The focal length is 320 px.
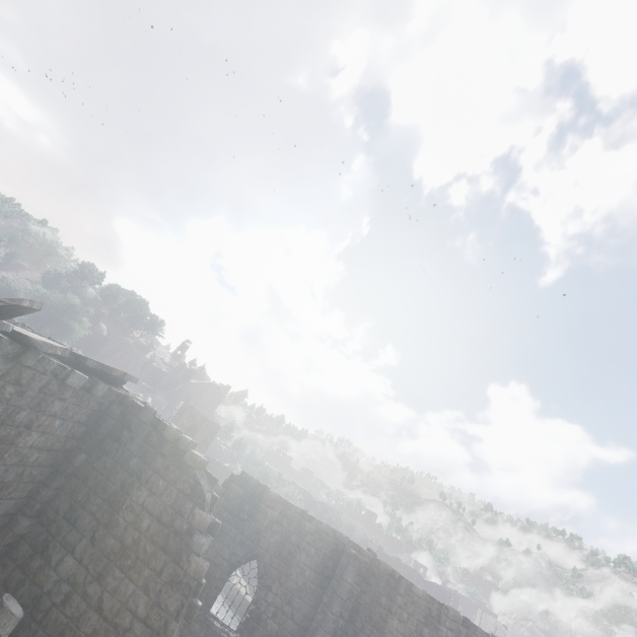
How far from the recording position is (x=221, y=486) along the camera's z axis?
17.7 meters

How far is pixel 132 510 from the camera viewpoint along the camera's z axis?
29.0 feet

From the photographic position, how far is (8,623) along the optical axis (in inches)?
218

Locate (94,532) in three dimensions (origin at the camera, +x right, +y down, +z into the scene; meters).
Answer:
(-5.93, 5.66, 8.57)

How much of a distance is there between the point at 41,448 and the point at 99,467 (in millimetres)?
1684

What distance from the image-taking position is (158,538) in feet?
28.0

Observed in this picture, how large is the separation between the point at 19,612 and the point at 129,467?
3.75m

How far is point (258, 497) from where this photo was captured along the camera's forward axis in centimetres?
1743

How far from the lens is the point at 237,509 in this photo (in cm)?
1714

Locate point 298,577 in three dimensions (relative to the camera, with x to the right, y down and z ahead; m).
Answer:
(-0.98, 12.63, 15.85)

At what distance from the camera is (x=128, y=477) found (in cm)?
927

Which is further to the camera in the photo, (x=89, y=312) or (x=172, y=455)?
(x=89, y=312)

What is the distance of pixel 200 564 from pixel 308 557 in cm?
1015

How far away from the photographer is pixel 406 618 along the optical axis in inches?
601

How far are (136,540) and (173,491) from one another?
1340 mm

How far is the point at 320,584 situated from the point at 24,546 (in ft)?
41.8

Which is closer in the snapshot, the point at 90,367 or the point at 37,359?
the point at 37,359

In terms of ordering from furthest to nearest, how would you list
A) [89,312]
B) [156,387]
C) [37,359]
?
[156,387] > [89,312] > [37,359]

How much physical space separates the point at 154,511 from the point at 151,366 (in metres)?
77.1

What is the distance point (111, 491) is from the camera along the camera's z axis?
9075 mm

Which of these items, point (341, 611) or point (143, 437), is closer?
point (143, 437)

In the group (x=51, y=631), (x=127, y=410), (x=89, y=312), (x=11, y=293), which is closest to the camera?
(x=51, y=631)

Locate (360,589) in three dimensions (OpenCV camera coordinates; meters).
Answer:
(2.01, 13.09, 15.72)
